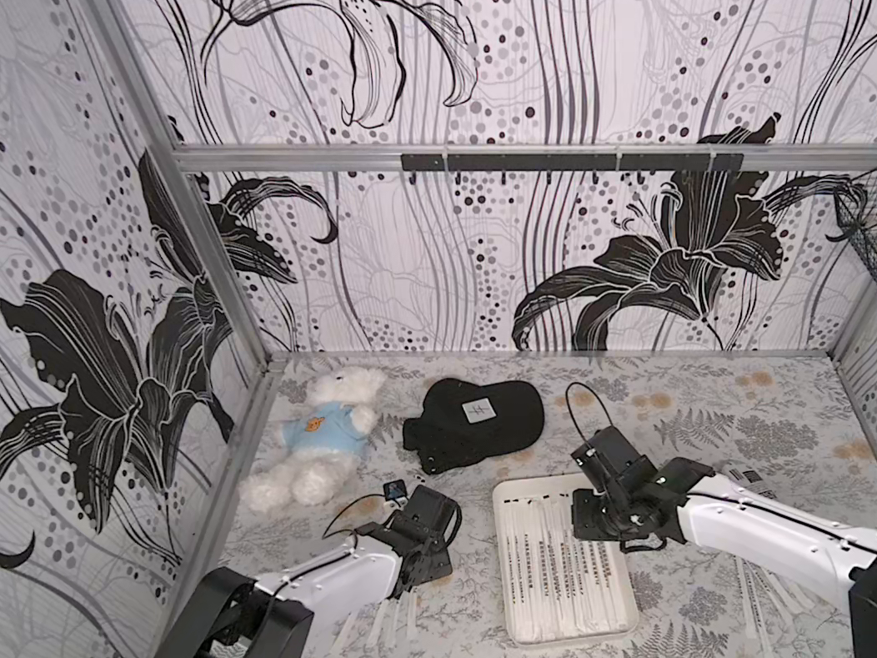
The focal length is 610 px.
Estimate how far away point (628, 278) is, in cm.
114.1
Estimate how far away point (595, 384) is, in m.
1.19
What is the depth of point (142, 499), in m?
0.90
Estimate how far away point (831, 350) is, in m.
1.26
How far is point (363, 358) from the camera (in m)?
1.25
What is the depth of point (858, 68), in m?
0.86
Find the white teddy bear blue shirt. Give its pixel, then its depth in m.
(325, 440), 1.018 m
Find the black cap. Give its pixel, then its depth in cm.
(459, 422), 108.7 cm
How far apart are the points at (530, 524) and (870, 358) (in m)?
0.76
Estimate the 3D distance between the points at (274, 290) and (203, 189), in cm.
21.8
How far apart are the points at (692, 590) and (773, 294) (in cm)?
60.7
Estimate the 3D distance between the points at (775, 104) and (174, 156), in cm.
90.4
